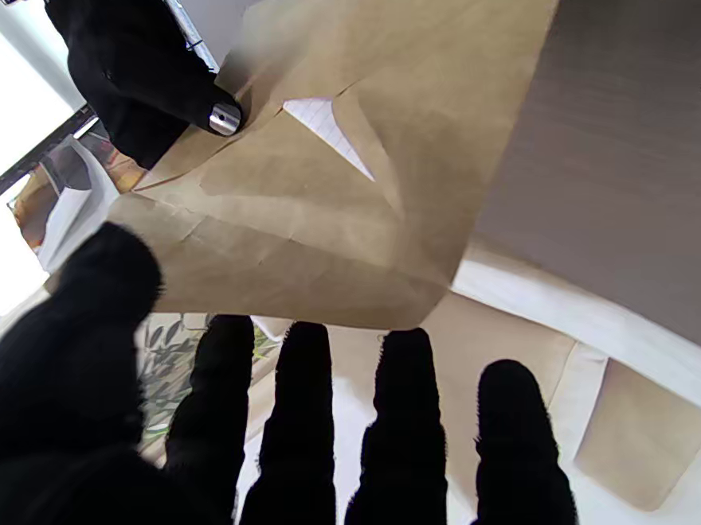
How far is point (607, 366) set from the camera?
1.557 ft

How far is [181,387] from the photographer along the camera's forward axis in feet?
2.224

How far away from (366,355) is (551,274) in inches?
9.94

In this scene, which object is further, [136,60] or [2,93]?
[2,93]

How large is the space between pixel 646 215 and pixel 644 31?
0.161 m

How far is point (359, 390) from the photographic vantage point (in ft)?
1.826

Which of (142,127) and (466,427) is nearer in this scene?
(142,127)

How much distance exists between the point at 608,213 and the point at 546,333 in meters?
0.154

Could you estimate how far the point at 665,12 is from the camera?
0.935 feet

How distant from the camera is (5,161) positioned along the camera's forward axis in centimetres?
242.1

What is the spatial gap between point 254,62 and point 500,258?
18.45 inches

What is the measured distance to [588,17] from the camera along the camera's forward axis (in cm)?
32.1

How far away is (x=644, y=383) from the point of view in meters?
0.456

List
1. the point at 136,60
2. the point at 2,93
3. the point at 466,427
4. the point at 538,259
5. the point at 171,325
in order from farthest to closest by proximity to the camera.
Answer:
the point at 2,93
the point at 171,325
the point at 538,259
the point at 466,427
the point at 136,60

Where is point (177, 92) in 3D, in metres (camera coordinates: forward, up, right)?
(0.198, 0.081, -0.082)

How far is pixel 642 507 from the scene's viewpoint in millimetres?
389

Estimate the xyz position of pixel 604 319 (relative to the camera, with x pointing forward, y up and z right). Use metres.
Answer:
(0.512, -0.063, 0.273)
